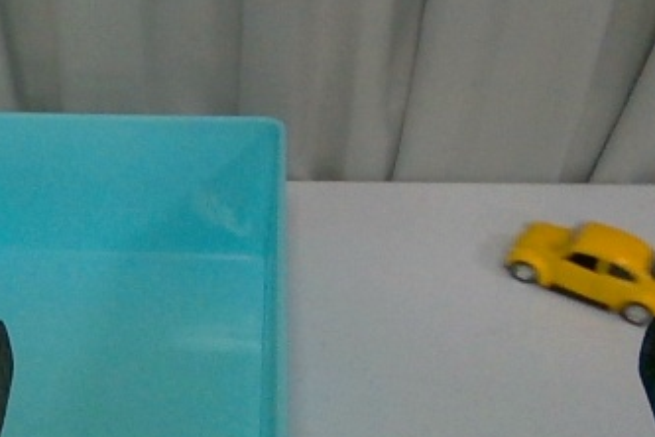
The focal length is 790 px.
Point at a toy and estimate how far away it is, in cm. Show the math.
Location: (595, 268)
Edges: (588, 302), (616, 228)
Size in the image = sqrt((616 - 588)**2 + (302 - 228)**2) = 79 px
Actual size ~ 4.9 cm
Depth = focal length * actual size / size in the image = 790 * 4.9 / 79 = 49.0 cm
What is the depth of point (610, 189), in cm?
60.5
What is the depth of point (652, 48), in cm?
53.9
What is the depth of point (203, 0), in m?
0.531
